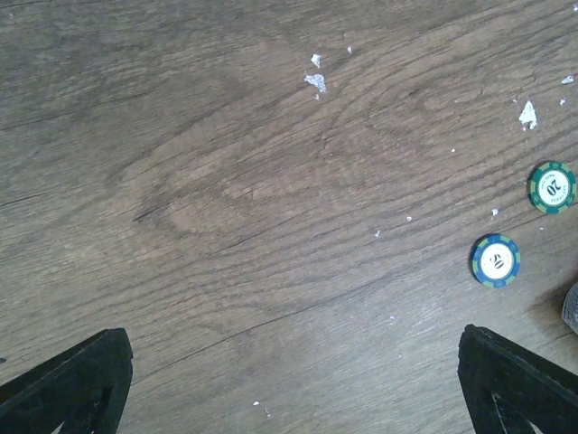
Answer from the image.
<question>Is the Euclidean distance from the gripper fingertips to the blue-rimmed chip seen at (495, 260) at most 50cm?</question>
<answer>yes</answer>
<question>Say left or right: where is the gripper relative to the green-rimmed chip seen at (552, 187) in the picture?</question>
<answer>left</answer>
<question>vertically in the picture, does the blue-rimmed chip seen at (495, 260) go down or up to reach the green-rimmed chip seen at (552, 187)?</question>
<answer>up</answer>
